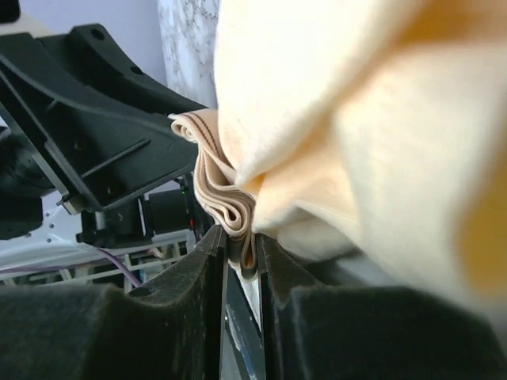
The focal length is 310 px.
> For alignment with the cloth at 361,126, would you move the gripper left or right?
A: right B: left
A
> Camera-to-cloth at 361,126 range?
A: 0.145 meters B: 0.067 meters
B
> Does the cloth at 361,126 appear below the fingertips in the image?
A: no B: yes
A
